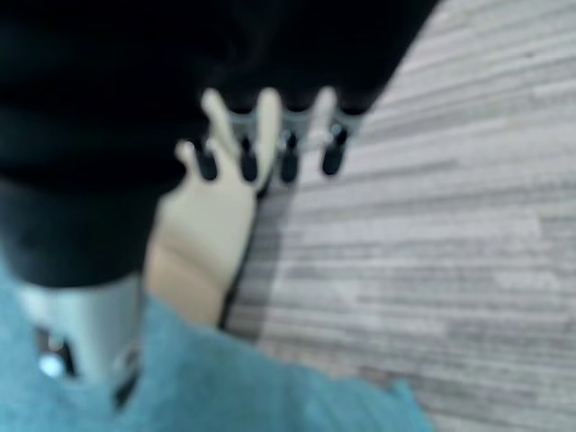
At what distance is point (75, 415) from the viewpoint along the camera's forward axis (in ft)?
0.382

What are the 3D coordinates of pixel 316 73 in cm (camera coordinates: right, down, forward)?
(1.1, -4.0, 7.4)

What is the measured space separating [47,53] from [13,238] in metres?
0.043

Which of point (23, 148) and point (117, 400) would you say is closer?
point (23, 148)

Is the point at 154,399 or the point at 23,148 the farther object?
the point at 154,399

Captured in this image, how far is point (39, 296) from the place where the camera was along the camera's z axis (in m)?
0.077

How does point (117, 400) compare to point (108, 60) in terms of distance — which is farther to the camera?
point (117, 400)

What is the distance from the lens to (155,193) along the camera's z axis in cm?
6.8

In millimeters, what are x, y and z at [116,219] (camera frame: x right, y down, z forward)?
(-37, -3, 67)

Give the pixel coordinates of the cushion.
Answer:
[234, 386]

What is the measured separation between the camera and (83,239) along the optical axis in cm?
6.8

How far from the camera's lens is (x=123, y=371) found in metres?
0.113

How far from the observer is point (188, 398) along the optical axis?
0.147m

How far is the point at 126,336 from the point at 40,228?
5.2cm

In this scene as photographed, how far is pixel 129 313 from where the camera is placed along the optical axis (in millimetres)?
91

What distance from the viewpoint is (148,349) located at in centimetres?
14.9

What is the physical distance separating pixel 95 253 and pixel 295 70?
6.8cm

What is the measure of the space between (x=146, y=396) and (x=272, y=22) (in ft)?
0.520
